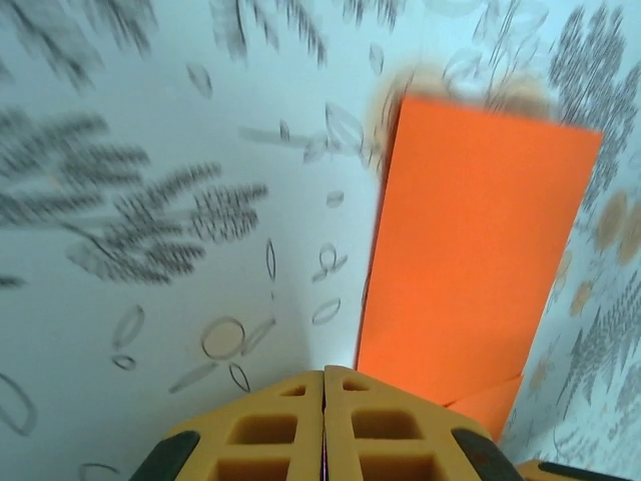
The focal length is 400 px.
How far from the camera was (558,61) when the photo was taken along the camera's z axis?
0.120 meters

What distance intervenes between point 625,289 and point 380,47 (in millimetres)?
237

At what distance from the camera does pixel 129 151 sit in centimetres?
6.0

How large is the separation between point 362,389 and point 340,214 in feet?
0.122

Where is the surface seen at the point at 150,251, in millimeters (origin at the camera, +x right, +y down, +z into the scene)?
(-28, 2, 67)

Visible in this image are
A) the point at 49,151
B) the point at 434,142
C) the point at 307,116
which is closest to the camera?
the point at 49,151

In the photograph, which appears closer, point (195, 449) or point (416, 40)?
point (195, 449)

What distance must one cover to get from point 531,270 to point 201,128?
0.134 m

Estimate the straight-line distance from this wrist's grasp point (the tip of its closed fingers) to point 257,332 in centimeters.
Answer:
2.3

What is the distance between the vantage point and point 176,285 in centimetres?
7.1

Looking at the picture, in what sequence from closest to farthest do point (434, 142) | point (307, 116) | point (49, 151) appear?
point (49, 151) < point (307, 116) < point (434, 142)

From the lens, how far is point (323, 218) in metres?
0.086

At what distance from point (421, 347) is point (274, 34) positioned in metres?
0.096

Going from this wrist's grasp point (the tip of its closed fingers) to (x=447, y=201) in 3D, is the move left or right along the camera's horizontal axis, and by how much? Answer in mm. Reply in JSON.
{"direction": "right", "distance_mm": 34}

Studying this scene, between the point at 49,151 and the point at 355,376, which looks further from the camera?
the point at 355,376

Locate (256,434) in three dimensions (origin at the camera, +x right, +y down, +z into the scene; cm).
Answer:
(-1.1, 3.6, 7.3)

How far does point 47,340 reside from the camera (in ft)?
0.202

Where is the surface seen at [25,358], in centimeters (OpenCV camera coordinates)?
(-4.5, 1.8, 6.1)

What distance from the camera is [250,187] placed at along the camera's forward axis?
74 millimetres

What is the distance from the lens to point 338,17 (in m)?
0.074

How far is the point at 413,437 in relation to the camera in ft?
0.219

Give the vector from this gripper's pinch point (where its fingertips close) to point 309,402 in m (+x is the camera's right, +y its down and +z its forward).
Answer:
(-0.003, -0.005, -0.020)

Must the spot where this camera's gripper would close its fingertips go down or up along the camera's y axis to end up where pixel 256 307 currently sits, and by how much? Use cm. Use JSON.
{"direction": "up", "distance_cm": 2.1}

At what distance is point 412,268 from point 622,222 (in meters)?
0.155

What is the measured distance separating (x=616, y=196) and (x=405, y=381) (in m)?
0.140

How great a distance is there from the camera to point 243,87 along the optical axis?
6.8 centimetres

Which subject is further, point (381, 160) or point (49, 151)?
point (381, 160)
